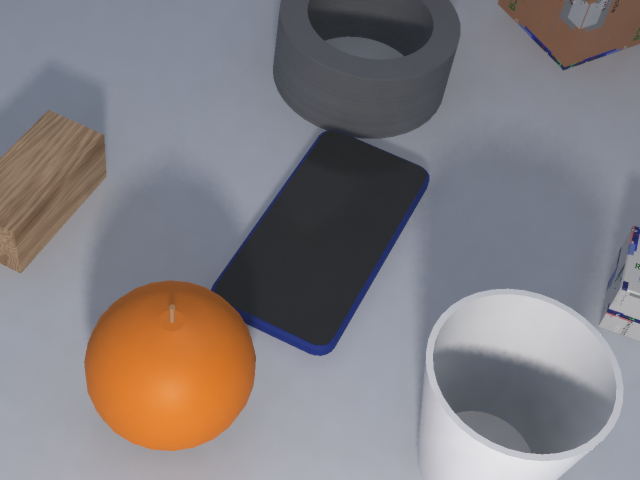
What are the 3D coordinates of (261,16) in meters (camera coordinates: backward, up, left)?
(-0.695, 0.146, 0.038)

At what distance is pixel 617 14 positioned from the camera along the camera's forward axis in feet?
2.230

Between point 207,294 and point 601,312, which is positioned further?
point 601,312

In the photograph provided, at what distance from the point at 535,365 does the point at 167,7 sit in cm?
35.1

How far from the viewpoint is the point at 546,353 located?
48.2cm

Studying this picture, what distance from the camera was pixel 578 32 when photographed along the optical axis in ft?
2.201

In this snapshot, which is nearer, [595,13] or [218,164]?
[218,164]

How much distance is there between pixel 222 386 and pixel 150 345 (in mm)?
35

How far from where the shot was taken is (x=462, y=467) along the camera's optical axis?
44.5 centimetres

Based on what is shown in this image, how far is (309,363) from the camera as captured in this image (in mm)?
531

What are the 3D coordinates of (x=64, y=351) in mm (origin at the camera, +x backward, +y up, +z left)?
(-519, -54, 125)

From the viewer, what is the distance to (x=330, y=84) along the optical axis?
1.997ft

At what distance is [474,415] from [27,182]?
253 mm

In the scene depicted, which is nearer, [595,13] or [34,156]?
[34,156]

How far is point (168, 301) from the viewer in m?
0.460

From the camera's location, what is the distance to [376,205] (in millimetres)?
592

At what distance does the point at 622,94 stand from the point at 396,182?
185 millimetres
